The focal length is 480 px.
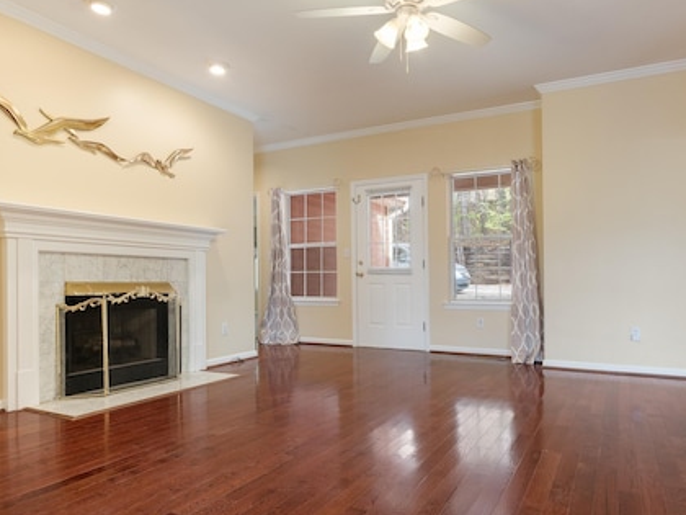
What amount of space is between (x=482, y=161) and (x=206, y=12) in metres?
3.25

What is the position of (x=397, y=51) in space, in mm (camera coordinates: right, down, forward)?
(465, -1696, 3996)

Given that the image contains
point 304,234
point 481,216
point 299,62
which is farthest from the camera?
point 304,234

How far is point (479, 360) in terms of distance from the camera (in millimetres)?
5021

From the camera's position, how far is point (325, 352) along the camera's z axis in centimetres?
577

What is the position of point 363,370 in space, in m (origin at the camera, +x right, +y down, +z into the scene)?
(0.21, 1.11, 4.63)

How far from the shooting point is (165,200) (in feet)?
15.2

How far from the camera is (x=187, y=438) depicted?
2769 mm

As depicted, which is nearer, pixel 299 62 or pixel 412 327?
pixel 299 62

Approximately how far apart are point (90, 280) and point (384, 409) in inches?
98.7

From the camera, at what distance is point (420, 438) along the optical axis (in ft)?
8.62

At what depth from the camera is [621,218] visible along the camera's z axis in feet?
13.9

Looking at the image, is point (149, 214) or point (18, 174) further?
point (149, 214)

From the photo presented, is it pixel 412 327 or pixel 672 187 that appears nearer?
pixel 672 187

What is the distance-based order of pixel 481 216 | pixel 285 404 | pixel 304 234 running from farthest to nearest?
pixel 304 234 → pixel 481 216 → pixel 285 404

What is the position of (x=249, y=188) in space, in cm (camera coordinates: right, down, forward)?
(-105, -77, 556)

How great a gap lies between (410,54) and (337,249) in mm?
2926

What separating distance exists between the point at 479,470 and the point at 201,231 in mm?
3439

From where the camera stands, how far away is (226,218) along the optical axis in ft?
17.3

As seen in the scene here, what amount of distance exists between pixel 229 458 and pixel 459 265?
3804 mm

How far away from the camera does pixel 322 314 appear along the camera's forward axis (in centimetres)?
648

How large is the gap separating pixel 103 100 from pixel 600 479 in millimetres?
4391

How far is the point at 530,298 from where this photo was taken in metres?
4.85
